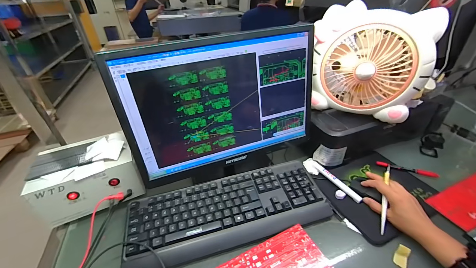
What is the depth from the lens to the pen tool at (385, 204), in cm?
46.1
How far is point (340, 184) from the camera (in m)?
0.530
